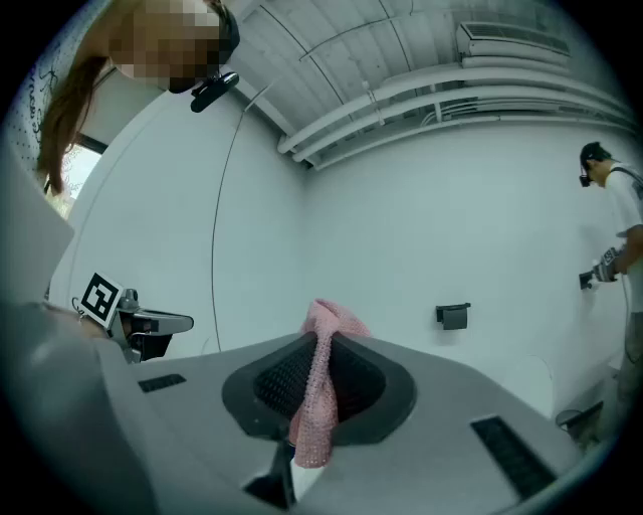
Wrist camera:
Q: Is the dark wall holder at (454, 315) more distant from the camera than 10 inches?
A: yes
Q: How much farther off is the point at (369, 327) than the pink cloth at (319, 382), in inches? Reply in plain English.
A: 34.4 inches behind.
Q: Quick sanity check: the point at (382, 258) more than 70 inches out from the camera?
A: no
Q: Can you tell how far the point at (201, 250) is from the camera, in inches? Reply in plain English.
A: Depth: 28.5 inches.
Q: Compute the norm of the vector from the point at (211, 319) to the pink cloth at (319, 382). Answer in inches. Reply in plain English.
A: I'd say 35.6 inches.
